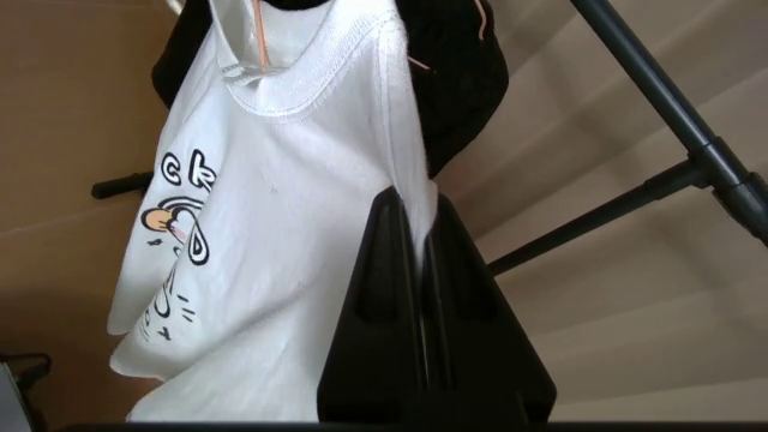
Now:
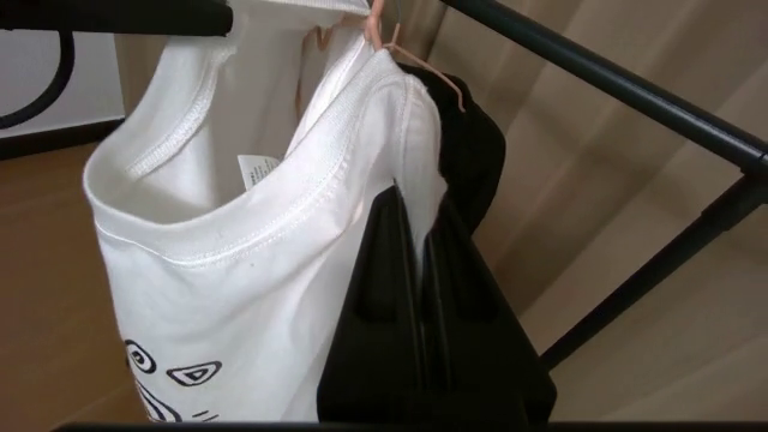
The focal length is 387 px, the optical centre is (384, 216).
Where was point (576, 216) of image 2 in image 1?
[547, 170]
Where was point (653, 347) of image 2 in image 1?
[568, 297]
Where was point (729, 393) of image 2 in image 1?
[610, 344]
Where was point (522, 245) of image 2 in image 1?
[492, 184]
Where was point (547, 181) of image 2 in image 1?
[534, 131]
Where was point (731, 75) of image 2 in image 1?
[724, 78]
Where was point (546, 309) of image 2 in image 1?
[493, 245]
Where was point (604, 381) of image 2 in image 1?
[519, 316]
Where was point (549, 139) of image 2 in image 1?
[549, 92]
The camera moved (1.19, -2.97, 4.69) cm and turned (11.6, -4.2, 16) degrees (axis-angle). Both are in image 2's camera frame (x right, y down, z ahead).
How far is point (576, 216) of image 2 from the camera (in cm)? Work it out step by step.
Same point in image 1: (547, 170)
Lens distortion: small
Corrected for the turn = (547, 170) rotated by (-11.6, 4.2, -16) degrees = (570, 199)
Shift in y = 199 - 216 = -17 px
Pixels from centre = 199 - 216 = -17 px
Depth = (focal length * move down - pixels from centre * move ahead) / shift = (387 * (-2.97) - (-17) * 4.69) / (-17) = (-1149.39 - (-79.73)) / (-17) = -1069.66 / (-17) = 62.9 cm
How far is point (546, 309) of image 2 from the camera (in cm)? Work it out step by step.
Same point in image 1: (493, 245)
Lens distortion: small
Corrected for the turn = (493, 245) rotated by (-11.6, 4.2, -16) degrees = (543, 289)
Shift in y = 289 - 309 = -20 px
Pixels from centre = 289 - 216 = 73 px
Depth = (focal length * move down - pixels from centre * move ahead) / shift = (387 * (-2.97) - 73 * 4.69) / (-20) = (-1149.39 - 342.37) / (-20) = -1491.76 / (-20) = 74.6 cm
